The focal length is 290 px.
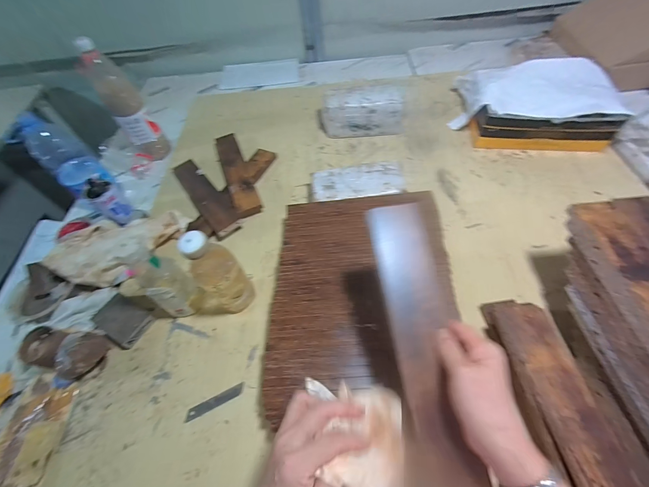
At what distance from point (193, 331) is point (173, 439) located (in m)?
0.171

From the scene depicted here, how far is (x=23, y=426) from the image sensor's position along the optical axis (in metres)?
0.493

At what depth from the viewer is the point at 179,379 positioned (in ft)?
1.675

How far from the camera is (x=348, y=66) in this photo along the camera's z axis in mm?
1092

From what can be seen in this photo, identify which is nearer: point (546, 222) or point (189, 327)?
point (189, 327)

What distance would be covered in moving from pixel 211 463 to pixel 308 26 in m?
1.262

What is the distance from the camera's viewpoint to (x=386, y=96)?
30.06 inches

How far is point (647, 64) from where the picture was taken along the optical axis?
85.4 cm

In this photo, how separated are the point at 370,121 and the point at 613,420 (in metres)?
0.746

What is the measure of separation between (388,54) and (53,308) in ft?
4.241

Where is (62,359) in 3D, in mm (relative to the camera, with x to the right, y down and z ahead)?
(-438, 194, 491)

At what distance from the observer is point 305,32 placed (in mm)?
1060

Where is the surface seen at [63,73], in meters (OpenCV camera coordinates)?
(-0.989, -0.644, 1.112)

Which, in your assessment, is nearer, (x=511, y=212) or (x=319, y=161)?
(x=511, y=212)

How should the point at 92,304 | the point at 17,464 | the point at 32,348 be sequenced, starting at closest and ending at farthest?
the point at 17,464 < the point at 32,348 < the point at 92,304

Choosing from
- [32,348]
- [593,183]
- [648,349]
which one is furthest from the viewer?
[593,183]

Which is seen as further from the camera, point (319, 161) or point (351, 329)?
point (319, 161)

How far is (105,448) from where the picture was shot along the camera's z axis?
45.9 centimetres

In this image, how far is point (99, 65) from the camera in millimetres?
673

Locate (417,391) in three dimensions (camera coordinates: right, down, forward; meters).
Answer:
(0.099, 0.158, 0.313)

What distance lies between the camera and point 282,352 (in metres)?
0.459

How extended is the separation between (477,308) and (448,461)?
0.986 feet

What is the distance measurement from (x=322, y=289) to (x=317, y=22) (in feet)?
3.263
